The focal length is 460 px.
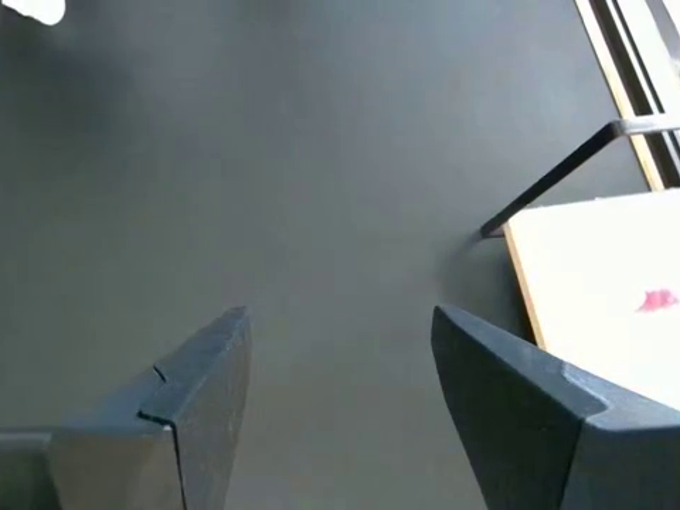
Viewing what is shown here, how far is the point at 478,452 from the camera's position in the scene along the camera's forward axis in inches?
3.45

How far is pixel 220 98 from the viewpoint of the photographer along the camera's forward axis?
1.448ft

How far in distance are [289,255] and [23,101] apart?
0.962ft

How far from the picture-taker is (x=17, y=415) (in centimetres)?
33.9

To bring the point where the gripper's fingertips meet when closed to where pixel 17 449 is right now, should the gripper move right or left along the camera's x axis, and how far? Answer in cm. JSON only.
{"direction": "left", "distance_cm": 2.7}

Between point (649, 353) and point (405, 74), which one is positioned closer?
point (649, 353)

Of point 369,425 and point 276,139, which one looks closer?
point 369,425

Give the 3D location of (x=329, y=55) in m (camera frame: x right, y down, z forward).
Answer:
(-0.012, -0.205, 0.472)

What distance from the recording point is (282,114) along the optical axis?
1.462 ft

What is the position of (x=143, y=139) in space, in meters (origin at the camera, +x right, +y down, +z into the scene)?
(-0.184, -0.108, 0.418)

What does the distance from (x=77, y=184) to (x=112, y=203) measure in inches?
1.46

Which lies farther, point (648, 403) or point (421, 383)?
point (421, 383)

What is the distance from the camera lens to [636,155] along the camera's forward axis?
0.487 metres

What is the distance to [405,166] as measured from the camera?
1.469 ft

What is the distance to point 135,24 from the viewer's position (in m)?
0.453

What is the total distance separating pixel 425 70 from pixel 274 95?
0.161m

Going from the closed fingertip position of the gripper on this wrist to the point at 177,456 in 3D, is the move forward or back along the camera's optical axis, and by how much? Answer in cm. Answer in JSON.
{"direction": "back", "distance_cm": 5.0}

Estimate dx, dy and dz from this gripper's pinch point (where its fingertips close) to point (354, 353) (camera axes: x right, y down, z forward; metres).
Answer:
(0.008, 0.065, 0.281)

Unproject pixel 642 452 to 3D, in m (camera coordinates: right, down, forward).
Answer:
(0.033, 0.021, 0.051)

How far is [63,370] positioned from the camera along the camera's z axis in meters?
0.353

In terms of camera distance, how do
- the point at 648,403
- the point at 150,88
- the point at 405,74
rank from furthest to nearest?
the point at 405,74 → the point at 150,88 → the point at 648,403

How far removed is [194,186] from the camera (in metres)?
0.412

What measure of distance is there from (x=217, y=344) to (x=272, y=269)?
32.1 centimetres

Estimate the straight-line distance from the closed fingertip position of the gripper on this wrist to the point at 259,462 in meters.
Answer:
0.293

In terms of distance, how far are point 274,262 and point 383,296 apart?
0.100m

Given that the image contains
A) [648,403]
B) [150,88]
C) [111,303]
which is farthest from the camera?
[150,88]

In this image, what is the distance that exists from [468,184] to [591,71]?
0.207 m
